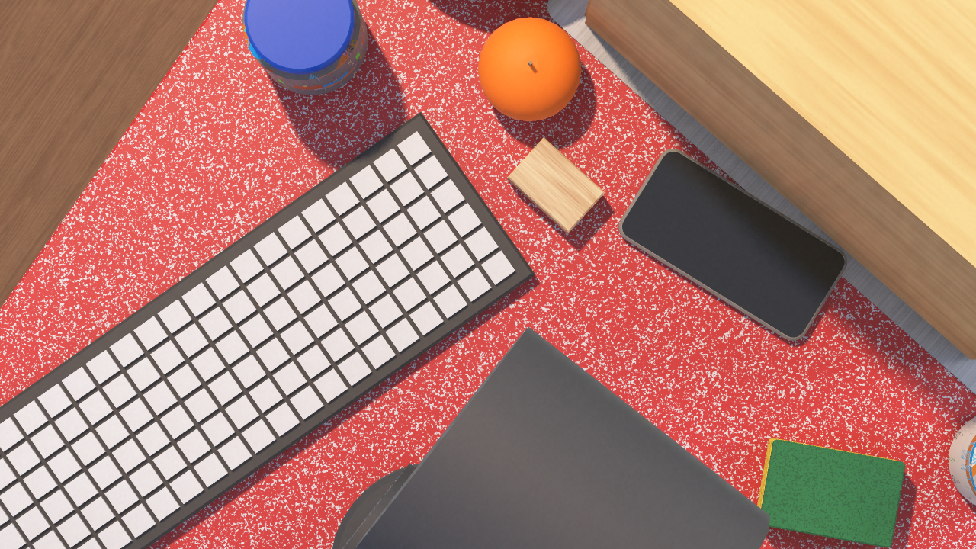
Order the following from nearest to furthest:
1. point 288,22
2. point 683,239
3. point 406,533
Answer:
point 406,533, point 288,22, point 683,239

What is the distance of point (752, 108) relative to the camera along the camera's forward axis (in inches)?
55.61

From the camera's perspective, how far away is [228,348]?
1607 mm

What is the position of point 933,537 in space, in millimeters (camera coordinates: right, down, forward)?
(292, 172, 1621)

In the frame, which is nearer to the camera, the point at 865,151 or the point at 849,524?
the point at 865,151

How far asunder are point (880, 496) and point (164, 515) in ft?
1.517

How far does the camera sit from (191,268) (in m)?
1.625

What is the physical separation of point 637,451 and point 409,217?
76.1cm

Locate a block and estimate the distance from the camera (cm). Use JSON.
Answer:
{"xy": [555, 185], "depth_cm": 160.1}

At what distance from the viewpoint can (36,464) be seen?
5.276ft

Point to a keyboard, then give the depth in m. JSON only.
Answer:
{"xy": [253, 350], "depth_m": 1.610}

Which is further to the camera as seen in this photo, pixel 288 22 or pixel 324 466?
pixel 324 466

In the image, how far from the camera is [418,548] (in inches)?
33.66

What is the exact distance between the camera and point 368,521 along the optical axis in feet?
4.628

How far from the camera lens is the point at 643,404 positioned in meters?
1.623

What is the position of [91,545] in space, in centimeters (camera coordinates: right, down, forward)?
(-25.7, 17.6, 160.4)

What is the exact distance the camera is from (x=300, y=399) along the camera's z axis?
160.6cm

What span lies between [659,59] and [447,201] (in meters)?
0.180

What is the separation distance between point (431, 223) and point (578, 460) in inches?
30.31
